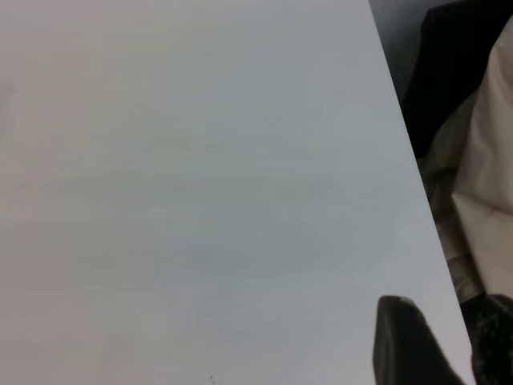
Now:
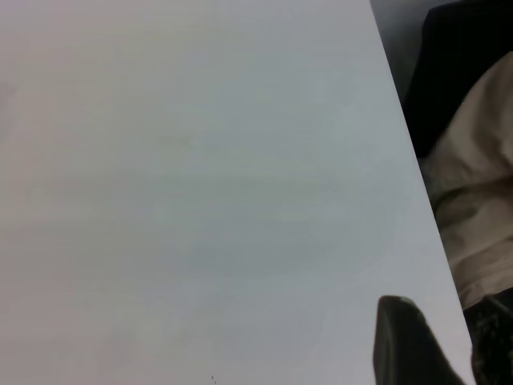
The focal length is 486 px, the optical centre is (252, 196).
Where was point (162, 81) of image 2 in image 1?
[161, 81]
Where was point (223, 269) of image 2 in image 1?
[222, 269]
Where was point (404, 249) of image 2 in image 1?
[403, 249]
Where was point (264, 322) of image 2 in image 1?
[263, 322]
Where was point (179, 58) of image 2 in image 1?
[178, 58]
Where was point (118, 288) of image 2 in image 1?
[117, 288]
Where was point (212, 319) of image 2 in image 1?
[211, 319]
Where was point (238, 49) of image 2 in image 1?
[237, 49]
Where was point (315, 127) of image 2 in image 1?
[314, 127]
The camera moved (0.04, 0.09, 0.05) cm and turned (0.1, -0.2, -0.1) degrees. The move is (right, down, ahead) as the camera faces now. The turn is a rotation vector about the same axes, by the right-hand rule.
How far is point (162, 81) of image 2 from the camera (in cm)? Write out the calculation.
Match in image 1: (161, 81)
Lens distortion: small
Without the rotation = (161, 81) rotated by (-0.1, 0.2, 0.1) degrees = (163, 82)
Shift in x = 163 - 162 = 1 px, too small to triangulate
Depth: about 57.6 cm
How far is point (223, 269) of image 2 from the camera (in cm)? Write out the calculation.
Match in image 1: (222, 269)
Lens distortion: small
Without the rotation = (222, 269) rotated by (-0.1, 0.2, 0.1) degrees = (224, 270)
Shift in x = 224 - 223 = 1 px, too small to triangulate
Depth: about 47.0 cm
